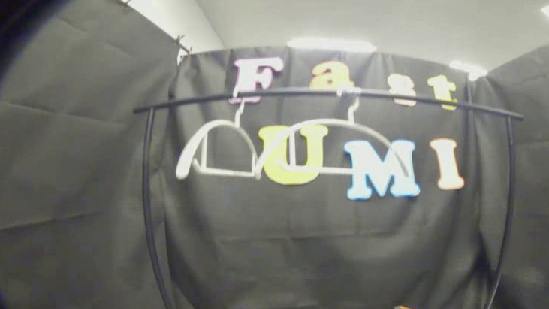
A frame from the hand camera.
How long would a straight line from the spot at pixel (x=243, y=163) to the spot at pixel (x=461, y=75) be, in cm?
About 131.7 cm.
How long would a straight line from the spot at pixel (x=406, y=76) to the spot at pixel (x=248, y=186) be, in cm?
About 107.4 cm.
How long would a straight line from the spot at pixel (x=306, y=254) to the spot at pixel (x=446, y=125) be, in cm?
About 97.0 cm.
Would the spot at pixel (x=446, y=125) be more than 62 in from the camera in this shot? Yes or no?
No.
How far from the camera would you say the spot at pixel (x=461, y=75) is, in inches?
About 39.8 in.
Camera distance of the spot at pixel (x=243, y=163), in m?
About 1.092 m.
